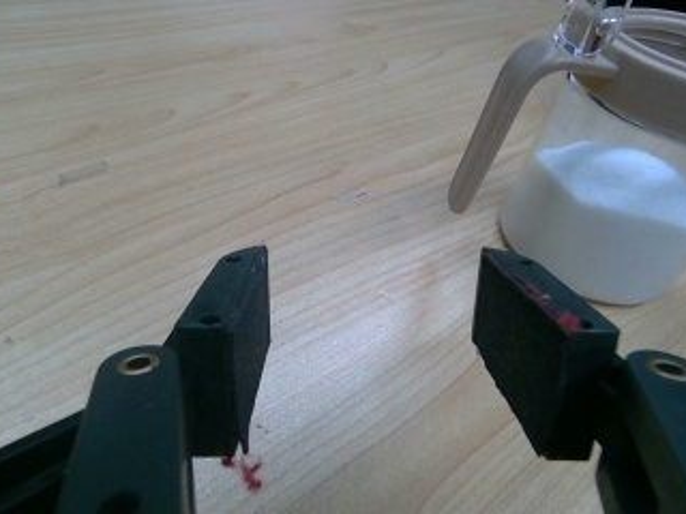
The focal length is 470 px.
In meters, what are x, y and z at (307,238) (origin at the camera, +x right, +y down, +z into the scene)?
(-0.016, -0.008, 0.202)

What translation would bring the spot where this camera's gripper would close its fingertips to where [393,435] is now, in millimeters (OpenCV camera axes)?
(10, 48, 31)

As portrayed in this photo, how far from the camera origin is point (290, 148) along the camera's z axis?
249mm

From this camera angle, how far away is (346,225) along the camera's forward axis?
0.212m

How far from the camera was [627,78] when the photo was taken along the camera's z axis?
0.482ft

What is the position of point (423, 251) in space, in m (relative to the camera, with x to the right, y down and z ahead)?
(0.035, -0.002, 0.206)

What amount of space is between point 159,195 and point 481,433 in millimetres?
163

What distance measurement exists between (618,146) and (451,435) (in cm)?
11.2

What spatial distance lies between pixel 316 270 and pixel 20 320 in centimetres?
10.6

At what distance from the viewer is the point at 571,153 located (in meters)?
0.175

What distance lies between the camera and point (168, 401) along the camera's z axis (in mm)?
59

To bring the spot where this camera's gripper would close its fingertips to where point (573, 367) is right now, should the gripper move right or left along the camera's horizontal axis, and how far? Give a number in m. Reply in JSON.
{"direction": "right", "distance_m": 0.029}

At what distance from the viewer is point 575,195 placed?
0.582ft

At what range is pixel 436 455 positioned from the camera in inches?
5.60

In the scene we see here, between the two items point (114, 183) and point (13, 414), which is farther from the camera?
point (114, 183)

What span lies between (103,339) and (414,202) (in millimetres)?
149

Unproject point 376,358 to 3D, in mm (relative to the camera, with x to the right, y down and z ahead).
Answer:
(11, 36, 163)

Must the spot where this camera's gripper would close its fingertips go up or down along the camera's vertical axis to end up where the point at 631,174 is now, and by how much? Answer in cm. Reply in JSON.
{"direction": "up", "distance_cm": 3.6}

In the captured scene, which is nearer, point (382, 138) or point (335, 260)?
point (335, 260)

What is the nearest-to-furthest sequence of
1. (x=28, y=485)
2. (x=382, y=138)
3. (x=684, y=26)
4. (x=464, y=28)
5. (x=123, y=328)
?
(x=28, y=485)
(x=123, y=328)
(x=684, y=26)
(x=382, y=138)
(x=464, y=28)

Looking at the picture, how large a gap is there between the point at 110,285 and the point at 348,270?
3.59 inches

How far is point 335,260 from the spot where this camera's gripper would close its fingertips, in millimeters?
82

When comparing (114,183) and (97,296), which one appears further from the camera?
(114,183)

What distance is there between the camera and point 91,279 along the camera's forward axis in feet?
0.557

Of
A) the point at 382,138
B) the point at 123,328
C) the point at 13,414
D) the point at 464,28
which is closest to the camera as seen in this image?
the point at 13,414

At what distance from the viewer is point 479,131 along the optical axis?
0.176 metres

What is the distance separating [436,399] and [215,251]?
102mm
